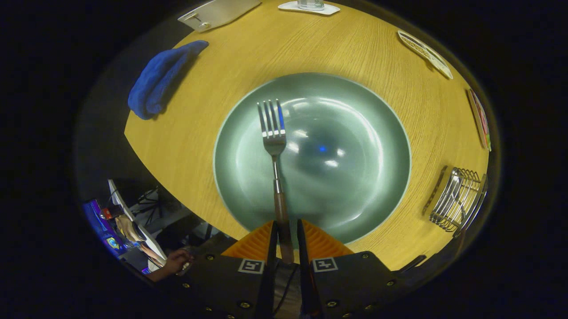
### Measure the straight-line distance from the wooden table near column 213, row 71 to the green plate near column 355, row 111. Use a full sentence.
The 3D distance between the wooden table near column 213, row 71 and the green plate near column 355, row 111 comes to 20.4 centimetres.

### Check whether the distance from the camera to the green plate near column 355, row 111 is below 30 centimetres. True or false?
true

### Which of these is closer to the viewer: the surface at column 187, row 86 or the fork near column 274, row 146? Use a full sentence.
Of the surface at column 187, row 86 and the fork near column 274, row 146, the lower depth value goes to the fork near column 274, row 146.

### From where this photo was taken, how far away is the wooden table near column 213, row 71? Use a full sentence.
The distance from the camera to the wooden table near column 213, row 71 is 15.9 centimetres.

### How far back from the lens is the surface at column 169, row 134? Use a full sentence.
Along the camera's viewing axis, the surface at column 169, row 134 is 17.9 centimetres out.

